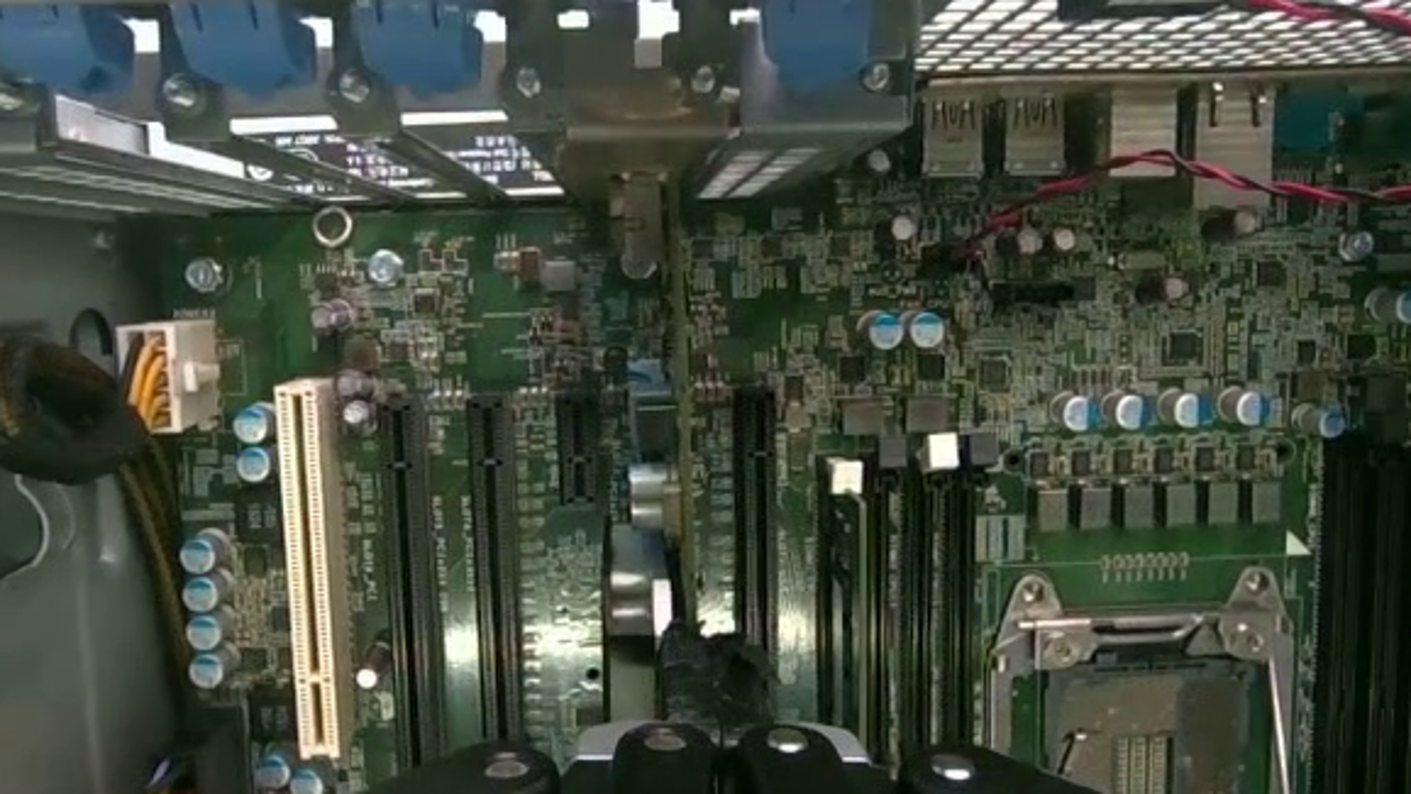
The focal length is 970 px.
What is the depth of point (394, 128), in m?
0.12
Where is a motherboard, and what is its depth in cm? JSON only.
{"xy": [994, 480], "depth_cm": 22.9}
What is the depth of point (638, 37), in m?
0.11
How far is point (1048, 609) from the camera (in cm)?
23.2
